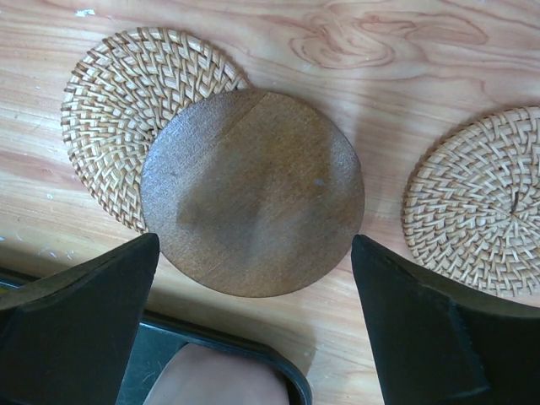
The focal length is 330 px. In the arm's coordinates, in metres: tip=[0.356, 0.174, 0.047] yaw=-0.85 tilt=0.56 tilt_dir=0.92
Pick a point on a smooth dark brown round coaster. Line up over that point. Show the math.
Smooth dark brown round coaster: at (253, 190)
Spot straight below the gripper: (257, 233)
Offset right in the picture ~ -0.001 m
Offset up in the picture ~ 0.021 m
Picture right, in the arm's axes = (cos(yaw), sin(yaw)) = (cos(-0.85), sin(-0.85)) = (0.660, -0.751)
Picture up, in the arm's axes = (-sin(yaw), cos(yaw)) = (0.751, 0.660)
Move = offset right * picture right + offset up * picture up = -0.001 * (0.660, -0.751) + 0.021 * (0.751, 0.660) = (0.015, 0.015) m
Goal = tip + move = (0.356, 0.174) + (0.015, 0.015) = (0.371, 0.189) m
Distance to move = sqrt(0.015**2 + 0.015**2) = 0.021 m
Lined up to begin with (within 0.02 m)? 0.021 >= 0.02, so no
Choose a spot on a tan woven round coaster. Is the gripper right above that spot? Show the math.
Tan woven round coaster: at (126, 94)
Spot straight below the gripper: (257, 233)
Offset right in the picture ~ -0.068 m
Offset up in the picture ~ 0.065 m
Picture right, in the arm's axes = (cos(yaw), sin(yaw)) = (cos(-0.85), sin(-0.85)) = (0.660, -0.751)
Picture up, in the arm's axes = (-sin(yaw), cos(yaw)) = (0.751, 0.660)
Move = offset right * picture right + offset up * picture up = -0.068 * (0.660, -0.751) + 0.065 * (0.751, 0.660) = (0.004, 0.094) m
Goal = tip + move = (0.356, 0.174) + (0.004, 0.094) = (0.360, 0.268) m
Distance to move = sqrt(0.004**2 + 0.094**2) = 0.094 m
Lined up (within 0.02 m)? 0.094 >= 0.02, so no
